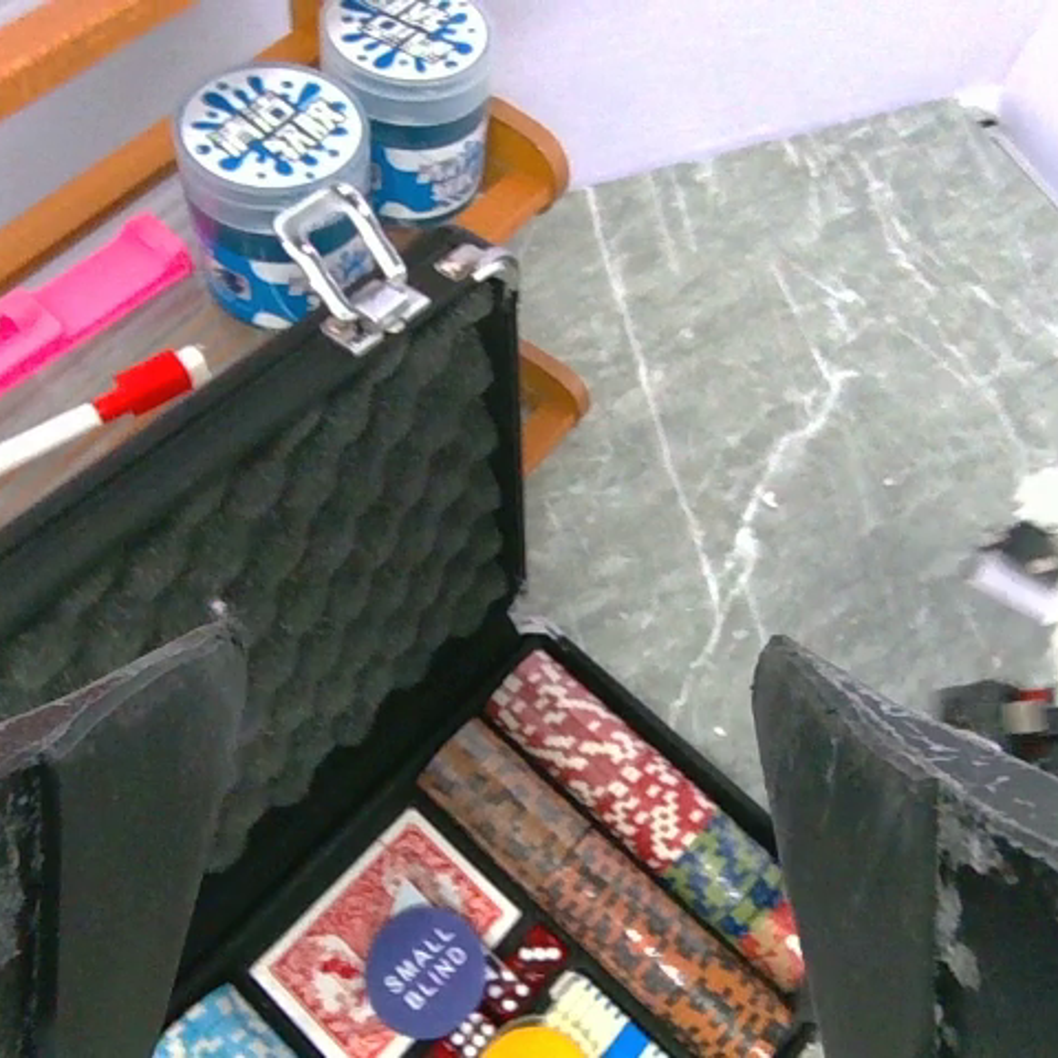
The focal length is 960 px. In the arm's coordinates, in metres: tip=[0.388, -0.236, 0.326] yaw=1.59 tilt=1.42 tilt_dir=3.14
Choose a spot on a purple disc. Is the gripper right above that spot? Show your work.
Purple disc: pixel (428, 970)
Going straight down, the gripper lands at: (425, 917)
Gap right in the image ≈ 0.003 m
Gap up in the image ≈ -0.019 m
Image right, in the arm's axes = (cos(yaw), sin(yaw)) = (cos(1.59), sin(1.59)) = (-0.019, 1.000)
Image up, in the arm's axes = (-sin(yaw), cos(yaw)) = (-1.000, -0.019)
Move = gap right × image right + gap up × image up = 0.003 × (-0.019, 1.000) + (-0.019) × (-1.000, -0.019) = (0.019, 0.003) m
Target = tip + move = (0.388, -0.236) + (0.019, 0.003) = (0.407, -0.233) m
Length of the move = √(0.019² + 0.003²) = 0.019 m
Lined up (within 0.02 m)? 0.019 < 0.02, so yes
